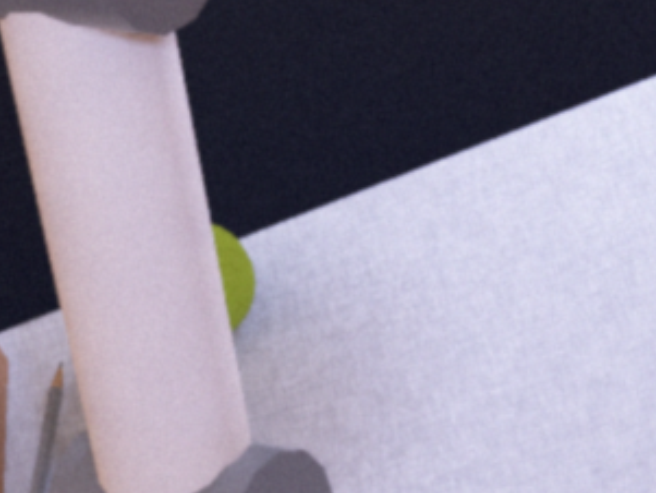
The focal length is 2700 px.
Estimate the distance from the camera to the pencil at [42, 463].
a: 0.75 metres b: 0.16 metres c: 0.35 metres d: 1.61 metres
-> d
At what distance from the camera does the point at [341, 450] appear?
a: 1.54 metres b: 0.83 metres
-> a
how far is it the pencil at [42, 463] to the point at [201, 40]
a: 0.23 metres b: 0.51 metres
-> b
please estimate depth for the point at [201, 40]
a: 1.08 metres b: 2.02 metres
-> b
